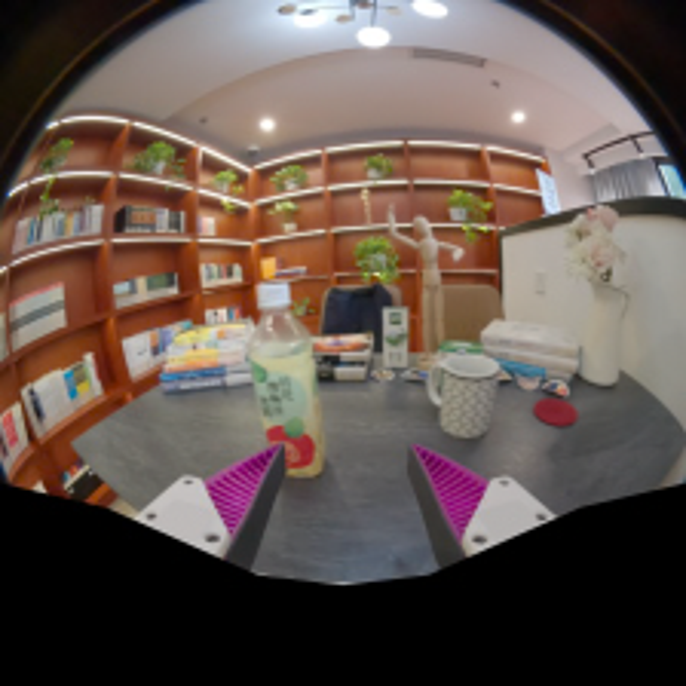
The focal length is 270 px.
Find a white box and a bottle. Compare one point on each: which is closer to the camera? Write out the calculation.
White box: pixel (396, 323), depth ~ 56.6 cm
Bottle: pixel (280, 350), depth ~ 23.3 cm
Depths: 23.3 < 56.6
Answer: bottle
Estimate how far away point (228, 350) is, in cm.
57.4
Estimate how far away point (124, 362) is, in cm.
134.2
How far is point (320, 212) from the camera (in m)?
2.461
